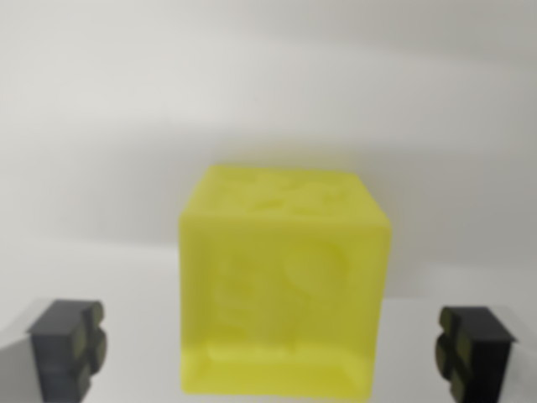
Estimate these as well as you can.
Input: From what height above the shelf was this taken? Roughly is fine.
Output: About 15 cm
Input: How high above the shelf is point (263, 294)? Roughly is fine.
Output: About 5 cm
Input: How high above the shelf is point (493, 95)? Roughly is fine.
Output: About 0 cm
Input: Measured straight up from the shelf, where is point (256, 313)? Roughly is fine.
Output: About 5 cm
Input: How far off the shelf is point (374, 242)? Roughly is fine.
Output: About 5 cm
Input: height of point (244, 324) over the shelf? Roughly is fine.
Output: About 5 cm
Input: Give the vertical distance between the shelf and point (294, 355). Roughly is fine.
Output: About 5 cm
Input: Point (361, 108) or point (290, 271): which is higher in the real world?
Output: Point (290, 271)
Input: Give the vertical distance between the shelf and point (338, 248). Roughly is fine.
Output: About 5 cm
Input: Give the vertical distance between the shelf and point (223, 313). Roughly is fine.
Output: About 5 cm
